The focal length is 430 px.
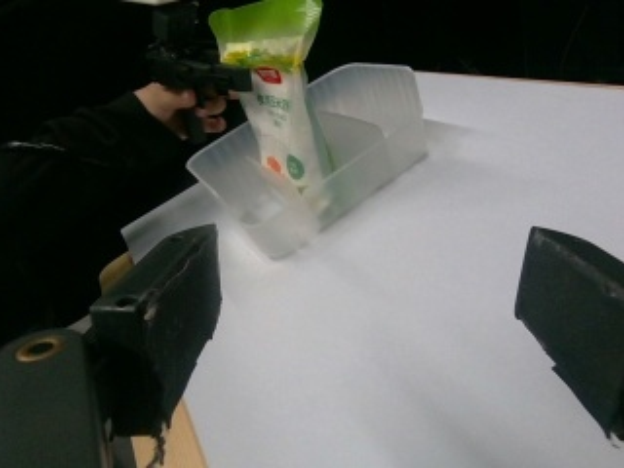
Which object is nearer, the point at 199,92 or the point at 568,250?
the point at 568,250

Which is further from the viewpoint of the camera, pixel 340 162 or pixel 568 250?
pixel 340 162

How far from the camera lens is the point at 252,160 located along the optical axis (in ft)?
1.649

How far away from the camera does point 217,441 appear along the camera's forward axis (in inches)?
11.43

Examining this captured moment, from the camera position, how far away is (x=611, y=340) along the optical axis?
2.64 inches

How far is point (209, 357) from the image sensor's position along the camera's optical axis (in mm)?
355

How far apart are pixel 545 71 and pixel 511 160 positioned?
1.332 meters

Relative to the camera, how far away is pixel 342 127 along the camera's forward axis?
1.569 ft

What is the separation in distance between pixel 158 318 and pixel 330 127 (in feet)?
1.503

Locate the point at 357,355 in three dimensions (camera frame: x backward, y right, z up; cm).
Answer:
(-29.8, 3.2, -8.6)

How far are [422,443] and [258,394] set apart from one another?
12.3cm

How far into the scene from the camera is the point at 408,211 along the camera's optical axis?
40.0 centimetres

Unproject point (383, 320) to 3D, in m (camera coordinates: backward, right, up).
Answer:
(-0.313, 0.053, -0.064)

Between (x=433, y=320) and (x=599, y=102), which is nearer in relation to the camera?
(x=433, y=320)

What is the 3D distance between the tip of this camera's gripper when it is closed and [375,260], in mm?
258

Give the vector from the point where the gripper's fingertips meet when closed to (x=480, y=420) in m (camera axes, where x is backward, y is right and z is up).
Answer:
(-0.119, 0.081, -0.097)

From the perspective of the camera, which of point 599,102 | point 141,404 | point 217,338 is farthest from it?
point 599,102

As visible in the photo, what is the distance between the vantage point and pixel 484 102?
1.654 ft

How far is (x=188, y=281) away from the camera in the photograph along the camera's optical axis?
0.077 m

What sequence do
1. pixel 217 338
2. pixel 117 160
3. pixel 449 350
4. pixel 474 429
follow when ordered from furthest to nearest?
pixel 117 160 > pixel 217 338 > pixel 449 350 > pixel 474 429

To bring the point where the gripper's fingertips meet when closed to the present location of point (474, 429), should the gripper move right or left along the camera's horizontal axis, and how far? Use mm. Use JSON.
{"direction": "right", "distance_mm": 77}

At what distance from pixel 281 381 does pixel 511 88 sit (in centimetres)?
43.6

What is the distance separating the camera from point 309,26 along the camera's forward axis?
0.349m

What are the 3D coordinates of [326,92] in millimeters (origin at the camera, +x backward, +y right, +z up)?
(-519, 18, 173)

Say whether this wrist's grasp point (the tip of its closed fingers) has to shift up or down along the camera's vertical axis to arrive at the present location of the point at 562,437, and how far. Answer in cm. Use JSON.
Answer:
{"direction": "down", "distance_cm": 9.7}

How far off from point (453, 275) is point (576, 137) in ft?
0.647

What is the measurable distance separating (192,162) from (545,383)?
38.6cm
